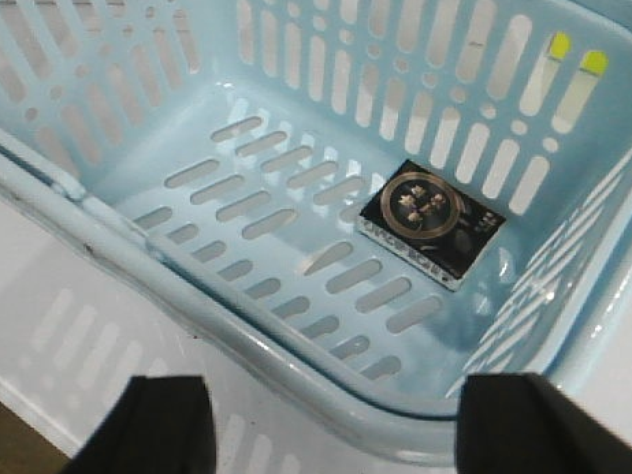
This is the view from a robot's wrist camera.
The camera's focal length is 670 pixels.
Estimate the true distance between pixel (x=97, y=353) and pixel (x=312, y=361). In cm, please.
Approximately 23.5 cm.
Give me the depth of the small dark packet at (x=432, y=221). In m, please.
Roughly 0.407 m from the viewpoint.
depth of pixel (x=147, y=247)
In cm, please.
Pixel (x=147, y=247) sits about 22.7 cm away.
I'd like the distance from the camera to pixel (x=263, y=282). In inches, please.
Approximately 16.2 in.
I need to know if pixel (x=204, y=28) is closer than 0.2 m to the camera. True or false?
false
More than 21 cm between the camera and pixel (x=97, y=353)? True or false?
true
